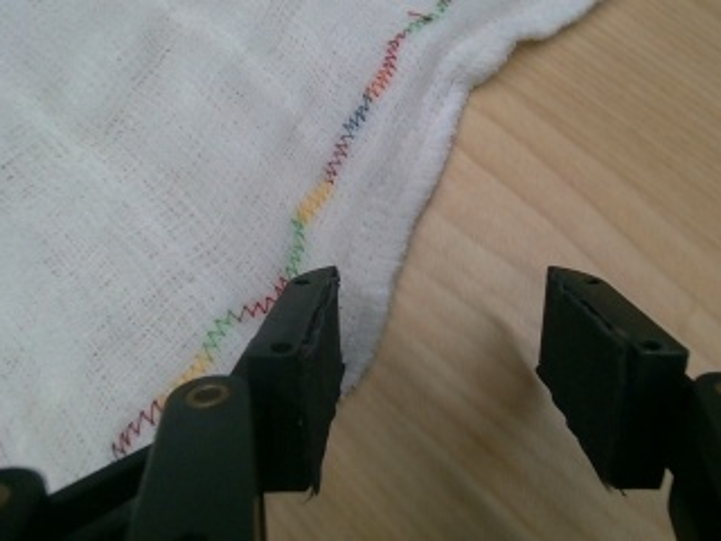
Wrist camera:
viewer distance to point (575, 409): 7.9 centimetres
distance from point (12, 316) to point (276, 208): 6.2 centimetres
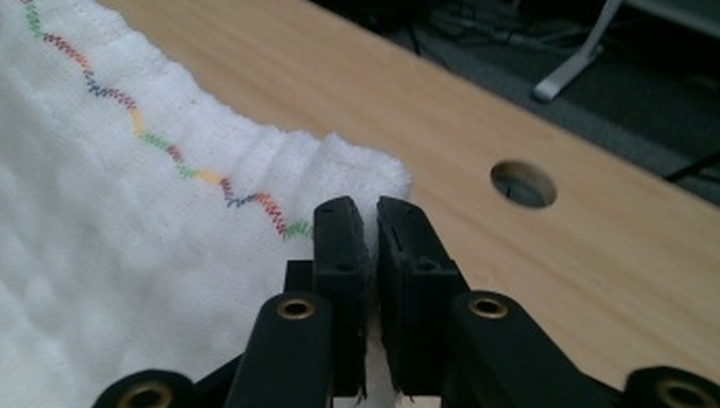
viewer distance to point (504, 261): 29.5 centimetres
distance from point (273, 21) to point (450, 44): 147.5 centimetres
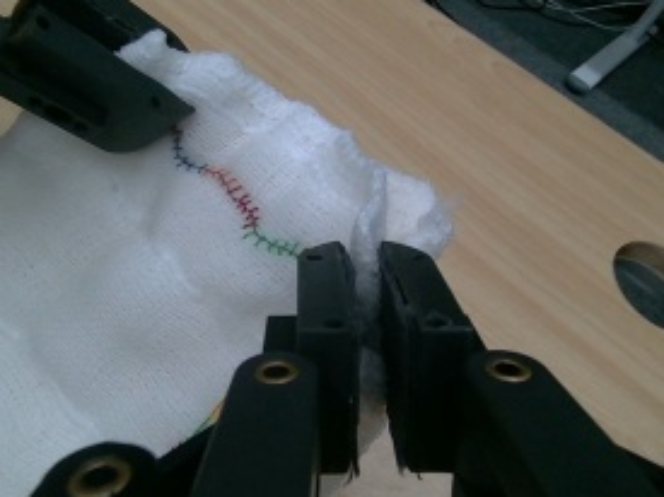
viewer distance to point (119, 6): 12.2 centimetres
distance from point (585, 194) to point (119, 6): 24.0 centimetres
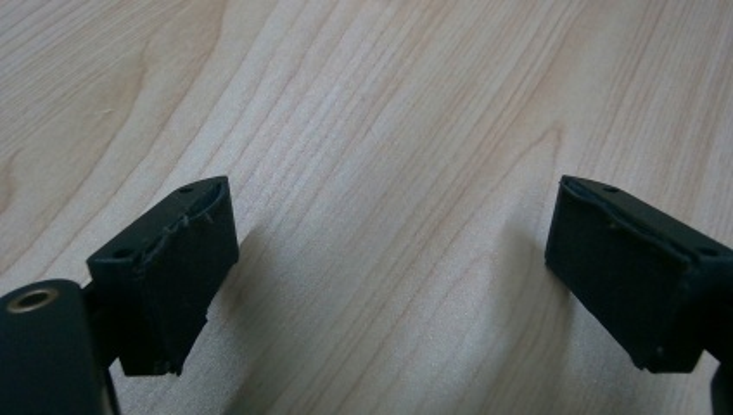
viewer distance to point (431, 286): 9.6 centimetres
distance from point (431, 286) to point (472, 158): 4.1 centimetres
